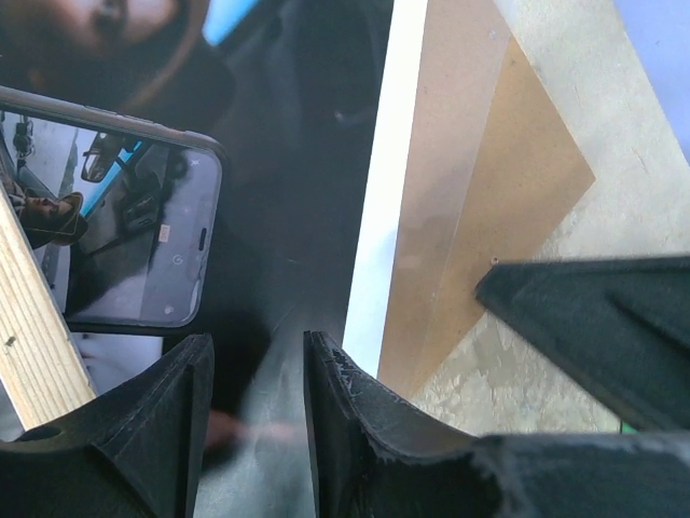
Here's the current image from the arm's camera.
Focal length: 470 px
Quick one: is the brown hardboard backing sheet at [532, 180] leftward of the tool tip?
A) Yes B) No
B) No
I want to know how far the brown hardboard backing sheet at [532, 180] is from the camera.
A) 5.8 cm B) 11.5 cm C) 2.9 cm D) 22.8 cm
D) 22.8 cm
